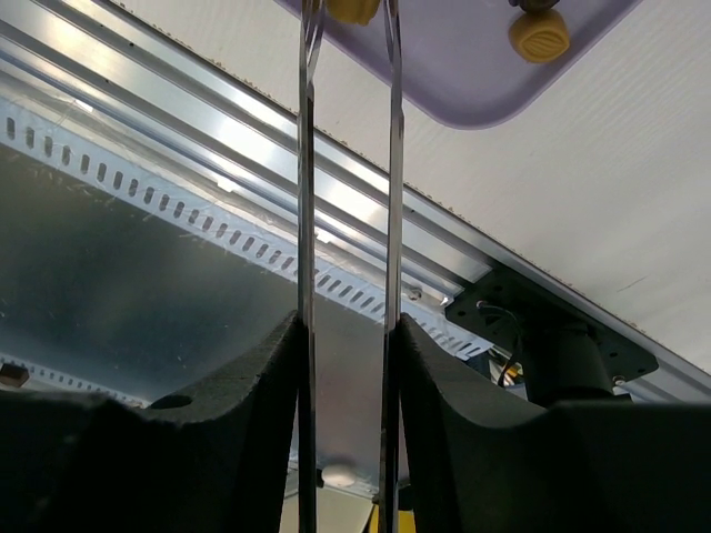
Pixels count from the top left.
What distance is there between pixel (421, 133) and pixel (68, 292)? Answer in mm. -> The distance is about 353 millimeters.
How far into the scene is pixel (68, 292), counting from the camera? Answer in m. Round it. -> It's about 0.40 meters away.
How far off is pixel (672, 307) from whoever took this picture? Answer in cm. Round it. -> 34 centimeters, roughly.
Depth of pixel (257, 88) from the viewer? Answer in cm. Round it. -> Estimated at 24 centimeters.
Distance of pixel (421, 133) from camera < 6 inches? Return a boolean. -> False
